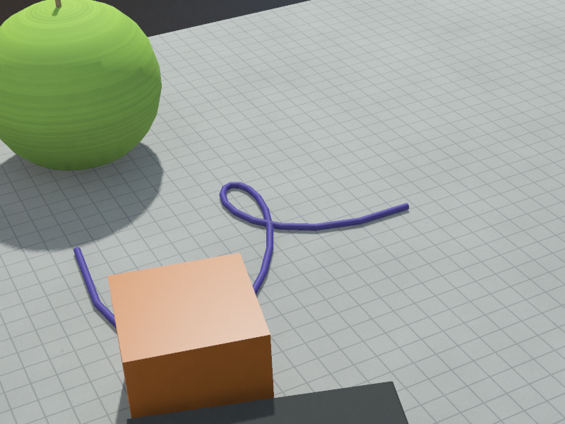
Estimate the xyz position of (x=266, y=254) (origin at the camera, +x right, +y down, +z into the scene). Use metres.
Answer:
(-0.007, 0.018, 0.415)

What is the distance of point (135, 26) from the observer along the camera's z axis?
0.466 meters

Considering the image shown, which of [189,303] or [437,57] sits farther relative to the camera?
[437,57]

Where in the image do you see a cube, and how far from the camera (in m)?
(191, 336), 0.308 m

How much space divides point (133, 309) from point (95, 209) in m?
0.143

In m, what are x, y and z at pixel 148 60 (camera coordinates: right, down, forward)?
(-0.061, -0.069, 0.461)

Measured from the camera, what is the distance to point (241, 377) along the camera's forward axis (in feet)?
1.028

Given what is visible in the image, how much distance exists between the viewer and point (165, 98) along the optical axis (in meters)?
0.546

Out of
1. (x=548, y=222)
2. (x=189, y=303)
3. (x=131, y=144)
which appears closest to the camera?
(x=189, y=303)

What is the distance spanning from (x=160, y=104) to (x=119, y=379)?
0.704ft

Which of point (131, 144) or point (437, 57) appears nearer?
point (131, 144)

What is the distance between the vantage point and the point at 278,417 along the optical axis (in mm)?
303

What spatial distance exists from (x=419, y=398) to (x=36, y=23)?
0.235m

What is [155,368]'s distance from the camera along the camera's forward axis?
0.995 ft

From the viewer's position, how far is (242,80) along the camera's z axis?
0.562 m

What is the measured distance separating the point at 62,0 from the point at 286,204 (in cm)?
13.9

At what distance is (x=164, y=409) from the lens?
31.3 cm

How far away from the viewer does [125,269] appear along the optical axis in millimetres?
415
